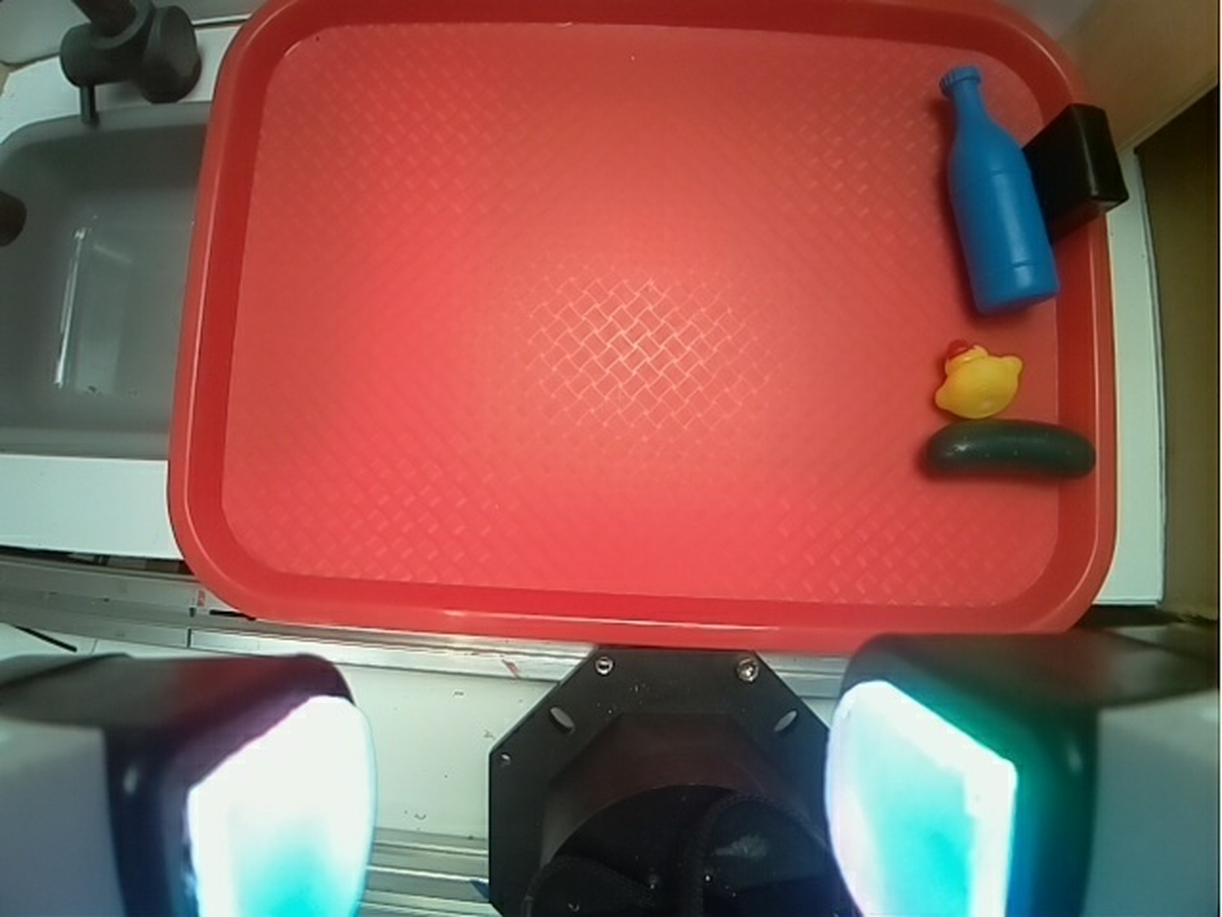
Query: What width must the gripper clear to close on the black box at pixel (1075, 165)?
[A] 3.4 cm
[B] 6.4 cm
Result: [A] 3.4 cm
Query: Depth reading at the tray at pixel (212, 289)?
[A] 54.6 cm
[B] 28.0 cm
Result: [B] 28.0 cm
